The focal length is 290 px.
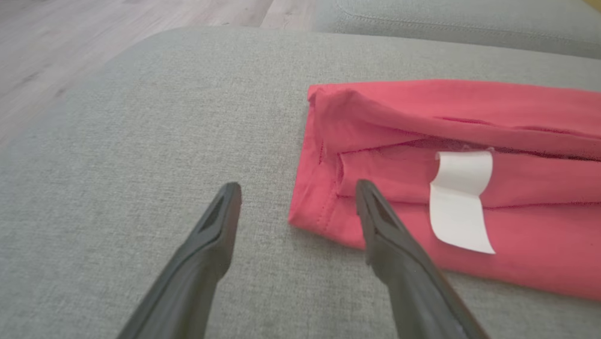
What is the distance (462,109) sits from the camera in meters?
0.168

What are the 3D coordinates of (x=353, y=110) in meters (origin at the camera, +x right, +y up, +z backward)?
(0.025, 0.028, -0.140)

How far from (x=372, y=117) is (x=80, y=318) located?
0.157m

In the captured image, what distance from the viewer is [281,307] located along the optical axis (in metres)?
0.124

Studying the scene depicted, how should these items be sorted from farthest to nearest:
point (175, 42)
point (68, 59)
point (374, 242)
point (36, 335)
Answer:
point (68, 59) > point (175, 42) > point (36, 335) > point (374, 242)

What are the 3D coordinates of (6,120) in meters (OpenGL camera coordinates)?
(-0.812, 0.134, -0.764)

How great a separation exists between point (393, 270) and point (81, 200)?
0.557 ft

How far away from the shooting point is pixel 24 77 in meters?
0.912

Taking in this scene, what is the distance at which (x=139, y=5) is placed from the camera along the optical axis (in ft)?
4.498

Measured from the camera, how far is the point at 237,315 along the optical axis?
0.122m

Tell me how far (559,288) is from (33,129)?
343mm

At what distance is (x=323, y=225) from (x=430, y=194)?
0.181ft

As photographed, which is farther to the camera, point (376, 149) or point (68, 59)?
point (68, 59)

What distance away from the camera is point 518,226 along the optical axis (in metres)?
0.138

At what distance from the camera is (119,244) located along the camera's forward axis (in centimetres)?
14.2

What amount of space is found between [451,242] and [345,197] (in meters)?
0.051

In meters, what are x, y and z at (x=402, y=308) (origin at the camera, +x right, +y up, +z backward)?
(0.025, -0.034, -0.071)

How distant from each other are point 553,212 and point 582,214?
0.015 m

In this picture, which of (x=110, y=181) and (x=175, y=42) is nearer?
(x=110, y=181)

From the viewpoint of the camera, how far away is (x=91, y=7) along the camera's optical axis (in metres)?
1.344

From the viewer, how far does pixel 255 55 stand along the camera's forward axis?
0.281 metres

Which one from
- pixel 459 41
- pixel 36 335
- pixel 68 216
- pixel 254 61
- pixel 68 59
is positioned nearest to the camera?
pixel 36 335
